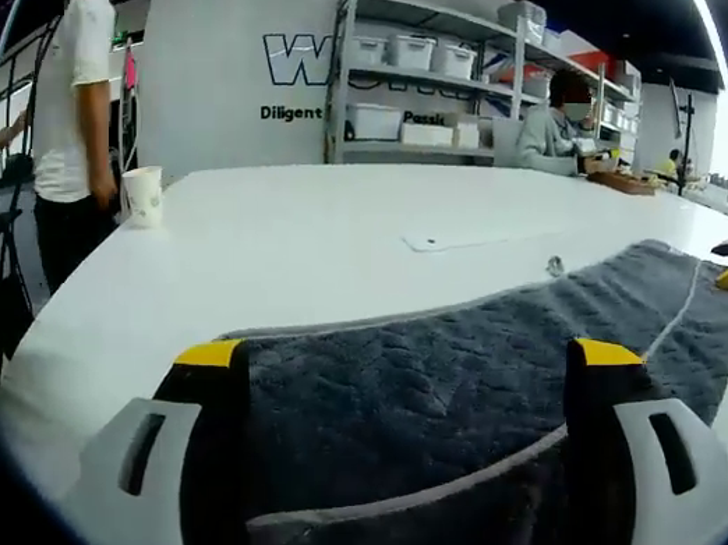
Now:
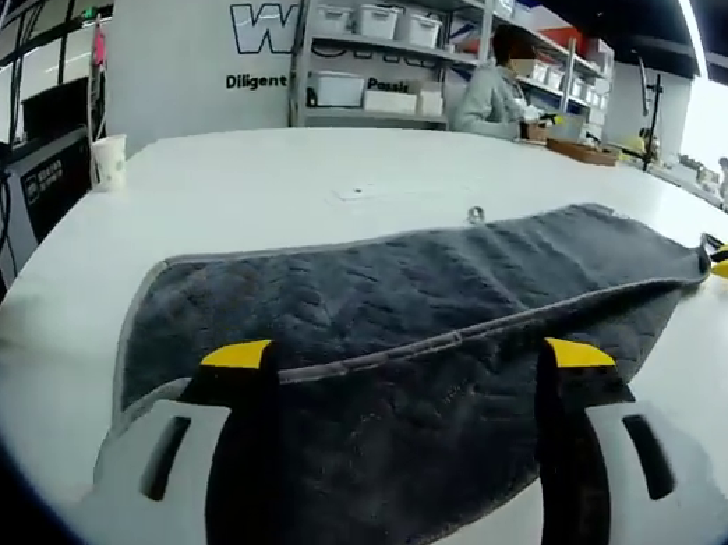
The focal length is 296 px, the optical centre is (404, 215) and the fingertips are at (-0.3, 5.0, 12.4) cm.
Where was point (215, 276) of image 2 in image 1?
[293, 358]
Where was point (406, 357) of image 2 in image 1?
[536, 441]
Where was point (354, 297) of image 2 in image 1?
[465, 378]
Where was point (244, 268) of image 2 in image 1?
[328, 346]
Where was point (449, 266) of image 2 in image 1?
[551, 331]
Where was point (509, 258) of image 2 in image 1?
[599, 313]
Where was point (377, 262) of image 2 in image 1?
[478, 332]
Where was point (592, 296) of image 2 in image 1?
[668, 340]
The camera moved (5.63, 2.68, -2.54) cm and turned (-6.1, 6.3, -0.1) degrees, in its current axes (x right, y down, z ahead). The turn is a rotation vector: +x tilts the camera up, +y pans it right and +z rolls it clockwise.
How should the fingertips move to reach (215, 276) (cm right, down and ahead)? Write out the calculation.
In image 1: (293, 358)
Lens distortion: too large to triangulate
Estimated depth ≈ 19.3 cm
Right of the camera ≈ -14.7 cm
Down from the camera ≈ 4.8 cm
Offset = (right, down, depth) - fingertips = (-14.7, 4.8, 19.3) - (-0.3, 5.0, 12.4) = (-14.4, -0.2, 6.9) cm
Is that point where the fingertips would close? no
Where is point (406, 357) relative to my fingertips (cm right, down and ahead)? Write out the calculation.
In image 1: (536, 441)
Lens distortion: too large to triangulate
Estimated depth ≈ 15.9 cm
Right of the camera ≈ 0.1 cm
Down from the camera ≈ 8.3 cm
Offset = (right, down, depth) - fingertips = (0.1, 8.3, 15.9) - (-0.3, 5.0, 12.4) = (0.4, 3.3, 3.5) cm
Is that point where the fingertips would close? no
